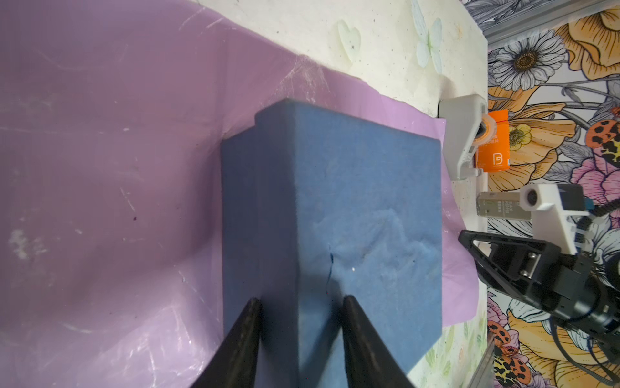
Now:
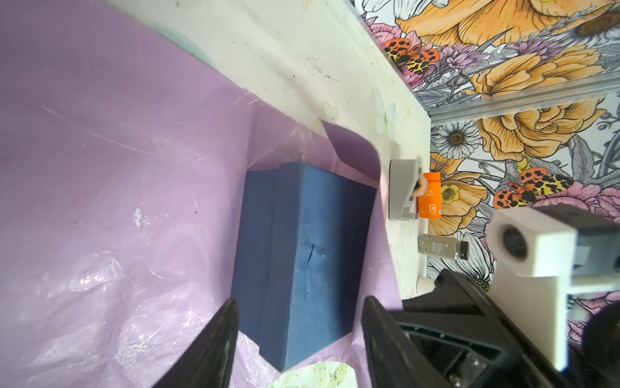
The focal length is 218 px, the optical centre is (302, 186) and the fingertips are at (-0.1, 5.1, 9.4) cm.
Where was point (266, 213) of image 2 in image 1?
[248, 205]
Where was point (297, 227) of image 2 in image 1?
[296, 230]
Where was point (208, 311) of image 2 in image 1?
[187, 359]
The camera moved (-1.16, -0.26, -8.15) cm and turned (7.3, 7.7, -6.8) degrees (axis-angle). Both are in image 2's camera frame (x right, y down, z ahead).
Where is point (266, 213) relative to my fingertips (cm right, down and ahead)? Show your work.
Same point in image 1: (248, 205)
Lens distortion: small
Without the rotation = (248, 205) rotated by (-7.3, -7.7, 6.8) degrees = (211, 226)
Shift in x = 211 - 266 = -55 px
Pixels from centre = 211 - 302 = -91 px
Depth = (focal length · move right - pixels from centre · move ahead) / shift = (218 · (-1.16) - (-91) · (-8.15)) / (-55) = (-252.88 - 741.65) / (-55) = -994.53 / (-55) = 18.1 cm
Right of the camera ≈ -2.9 cm
Down from the camera ≈ 2.1 cm
From the fingertips = (right, down, depth) - fingertips = (-2.9, 2.1, 18.1) - (-0.1, 5.1, 9.4) = (-2.8, -3.0, 8.7) cm
Between the fingers? no
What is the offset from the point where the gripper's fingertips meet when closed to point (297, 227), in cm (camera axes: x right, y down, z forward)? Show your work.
Same point in image 1: (296, 230)
Lens distortion: small
Without the rotation = (296, 230) rotated by (-7.3, -7.7, 6.8) degrees = (259, 258)
Shift in x = 259 - 297 = -38 px
Pixels from centre = 259 - 302 = -43 px
Depth = (focal length · move right - pixels from centre · move ahead) / shift = (218 · (-1.16) - (-43) · (-8.15)) / (-38) = (-252.88 - 350.45) / (-38) = -603.33 / (-38) = 15.9 cm
Right of the camera ≈ -0.4 cm
Down from the camera ≈ 2.8 cm
From the fingertips = (right, down, depth) - fingertips = (-0.4, 2.8, 15.9) - (-0.1, 5.1, 9.4) = (-0.3, -2.3, 6.5) cm
Between the fingers? no
